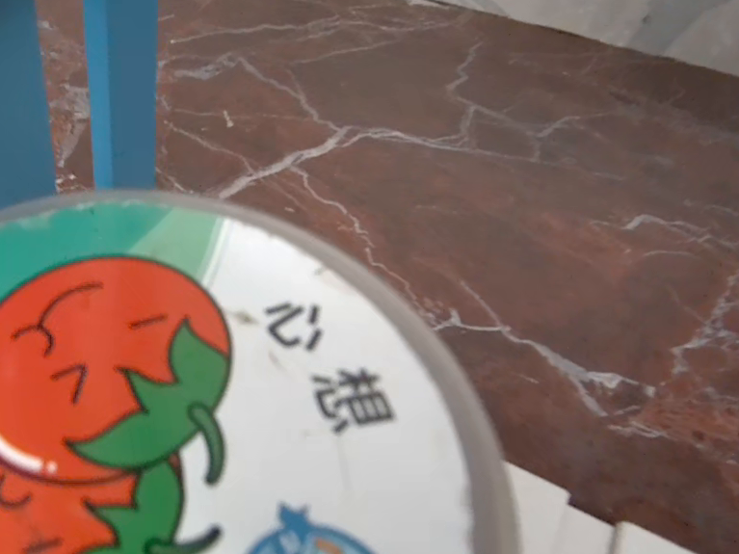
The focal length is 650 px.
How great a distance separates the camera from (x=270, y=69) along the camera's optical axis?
0.34 metres

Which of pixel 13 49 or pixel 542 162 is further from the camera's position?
pixel 542 162

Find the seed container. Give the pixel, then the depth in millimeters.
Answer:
(108, 540), 59 millimeters

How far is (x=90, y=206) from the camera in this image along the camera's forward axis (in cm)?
8.7

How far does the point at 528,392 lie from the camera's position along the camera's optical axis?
0.23 metres

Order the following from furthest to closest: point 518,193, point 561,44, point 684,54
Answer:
point 684,54, point 561,44, point 518,193

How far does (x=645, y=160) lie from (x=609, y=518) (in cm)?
17.5

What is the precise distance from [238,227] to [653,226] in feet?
0.80

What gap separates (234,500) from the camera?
6.7 centimetres

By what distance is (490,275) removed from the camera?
0.27 m

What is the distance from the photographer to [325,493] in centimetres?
7.1

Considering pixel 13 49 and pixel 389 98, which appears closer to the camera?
pixel 13 49

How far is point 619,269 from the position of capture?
0.28 metres

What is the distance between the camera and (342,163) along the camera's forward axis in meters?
0.30

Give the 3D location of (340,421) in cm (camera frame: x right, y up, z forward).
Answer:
(-0.4, -1.5, 7.7)

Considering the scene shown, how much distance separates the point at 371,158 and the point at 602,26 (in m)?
0.20

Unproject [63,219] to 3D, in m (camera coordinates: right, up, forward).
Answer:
(-0.042, 0.008, 0.084)

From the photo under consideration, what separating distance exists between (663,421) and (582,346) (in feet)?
0.10
